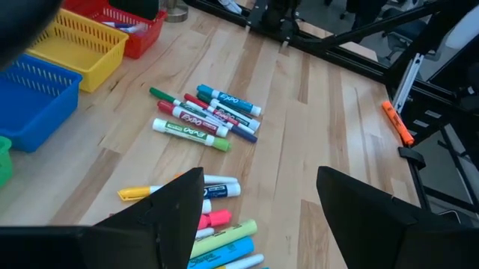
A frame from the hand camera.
**Question:** Suppose a toy car drives from the white cap at <159, 122> straight to the photo's left side. Does it have to cross the middle of the photo?
**Answer:** no

**Question:** Would cropping away the left half of this picture keep the white cap at <159, 122> in view?
**Answer:** no

